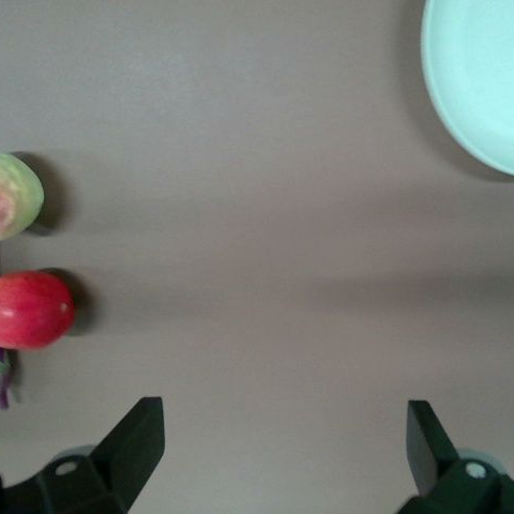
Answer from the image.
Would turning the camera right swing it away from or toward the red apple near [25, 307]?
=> away from
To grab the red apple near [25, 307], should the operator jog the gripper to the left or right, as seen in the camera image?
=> left
